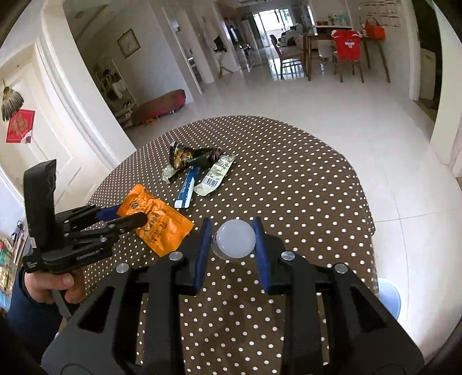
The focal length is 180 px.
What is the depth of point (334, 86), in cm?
214.2
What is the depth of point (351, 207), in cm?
17.7
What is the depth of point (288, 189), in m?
0.225
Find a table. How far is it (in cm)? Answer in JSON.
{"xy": [303, 187], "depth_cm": 21.8}
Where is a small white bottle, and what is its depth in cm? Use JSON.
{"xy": [235, 239], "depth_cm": 10.9}
